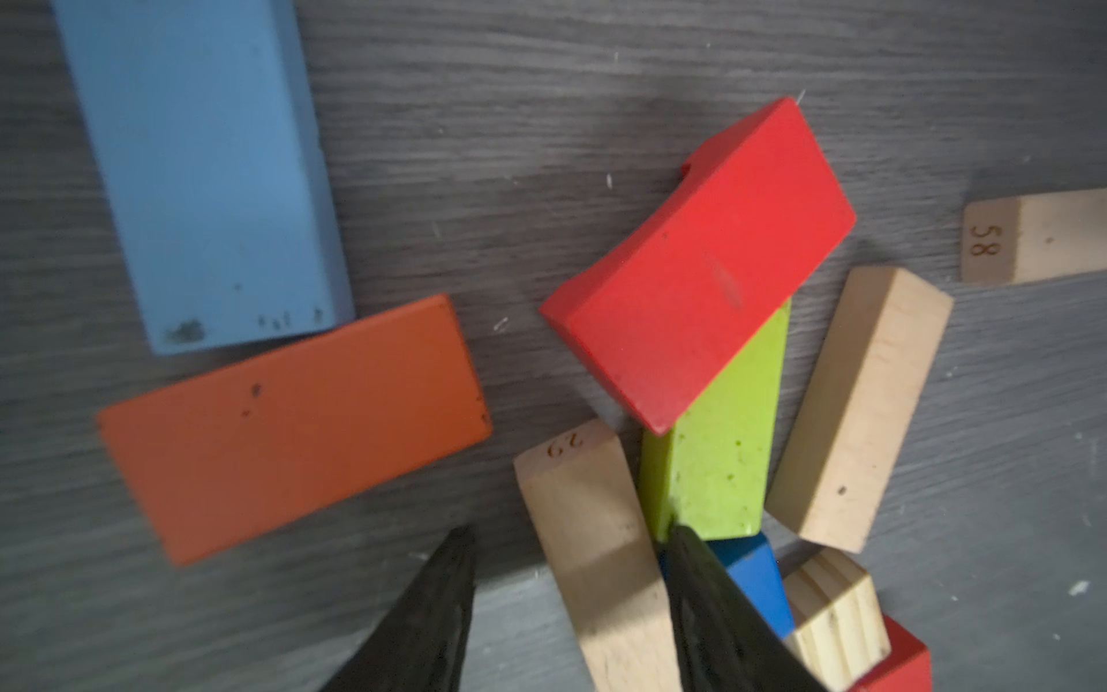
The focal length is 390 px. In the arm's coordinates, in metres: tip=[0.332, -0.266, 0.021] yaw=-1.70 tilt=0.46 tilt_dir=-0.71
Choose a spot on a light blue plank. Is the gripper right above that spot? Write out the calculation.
Light blue plank: pixel (190, 73)
Where the gripper would land: (564, 553)
Gap right in the picture ≈ -0.063 m
Gap up in the picture ≈ 0.092 m
Picture right, in the arm's axes = (cos(yaw), sin(yaw)) = (cos(-1.70), sin(-1.70)) = (-0.129, -0.992)
Picture up, in the arm's axes = (-sin(yaw), cos(yaw)) = (0.992, -0.129)
Move = gap right × picture right + gap up × picture up = -0.063 × (-0.129, -0.992) + 0.092 × (0.992, -0.129) = (0.099, 0.051) m
Goal = tip + move = (0.332, -0.266) + (0.099, 0.051) = (0.431, -0.215) m
Distance to move = √(0.099² + 0.051²) = 0.111 m
Lined up (within 0.02 m)? 0.111 ≥ 0.02, so no
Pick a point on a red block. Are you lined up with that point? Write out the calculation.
Red block: pixel (670, 304)
Where the gripper would land: (564, 553)
Gap right in the picture ≈ 0.015 m
Gap up in the picture ≈ 0.057 m
Picture right, in the arm's axes = (cos(yaw), sin(yaw)) = (cos(-1.70), sin(-1.70)) = (-0.129, -0.992)
Picture up, in the arm's axes = (-sin(yaw), cos(yaw)) = (0.992, -0.129)
Move = gap right × picture right + gap up × picture up = 0.015 × (-0.129, -0.992) + 0.057 × (0.992, -0.129) = (0.055, -0.022) m
Goal = tip + move = (0.332, -0.266) + (0.055, -0.022) = (0.387, -0.288) m
Distance to move = √(0.055² + (-0.022)²) = 0.059 m
Lined up (within 0.02 m)? 0.059 ≥ 0.02, so no
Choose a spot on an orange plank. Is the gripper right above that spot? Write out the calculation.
Orange plank: pixel (255, 443)
Where the gripper would land: (564, 553)
Gap right in the picture ≈ -0.060 m
Gap up in the picture ≈ 0.035 m
Picture right, in the arm's axes = (cos(yaw), sin(yaw)) = (cos(-1.70), sin(-1.70)) = (-0.129, -0.992)
Picture up, in the arm's axes = (-sin(yaw), cos(yaw)) = (0.992, -0.129)
Move = gap right × picture right + gap up × picture up = -0.060 × (-0.129, -0.992) + 0.035 × (0.992, -0.129) = (0.042, 0.055) m
Goal = tip + move = (0.332, -0.266) + (0.042, 0.055) = (0.374, -0.211) m
Distance to move = √(0.042² + 0.055²) = 0.069 m
Lined up (within 0.02 m)? 0.069 ≥ 0.02, so no
